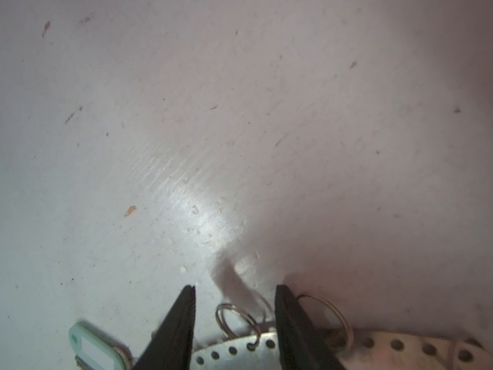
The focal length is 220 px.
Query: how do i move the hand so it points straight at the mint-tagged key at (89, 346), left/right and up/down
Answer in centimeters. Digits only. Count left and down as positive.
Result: [+9.0, +7.0]
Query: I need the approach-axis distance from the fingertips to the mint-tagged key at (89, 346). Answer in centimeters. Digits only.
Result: 1.9
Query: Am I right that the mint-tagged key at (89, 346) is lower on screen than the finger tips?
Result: yes
